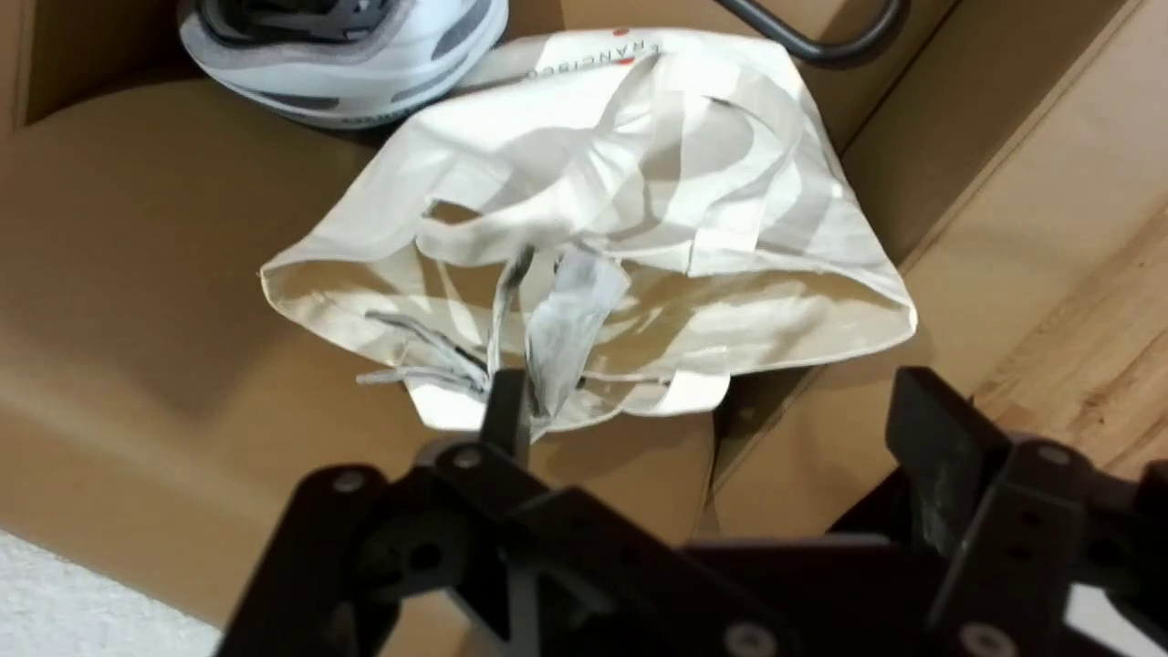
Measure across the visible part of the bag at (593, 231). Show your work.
Actual size ~ 39.6 cm
Endpoints: (309, 329), (831, 150)
Size in the image = sqrt((831 - 309)**2 + (329 - 150)**2) = 552 px
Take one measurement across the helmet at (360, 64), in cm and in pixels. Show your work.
Actual size ~ 20.2 cm
Endpoints: (198, 64), (474, 64)
Size in the image = 474 - 198 = 276 px
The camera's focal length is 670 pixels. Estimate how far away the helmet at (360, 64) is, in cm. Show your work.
Depth = focal length * actual size / size in the image = 670 * 20.2 / 276 = 49.0 cm
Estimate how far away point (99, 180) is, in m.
0.469
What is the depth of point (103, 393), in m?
0.395
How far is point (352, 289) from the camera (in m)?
0.411
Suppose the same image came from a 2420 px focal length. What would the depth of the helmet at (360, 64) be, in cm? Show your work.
Depth = focal length * actual size / size in the image = 2420 * 20.2 / 276 = 177.1 cm
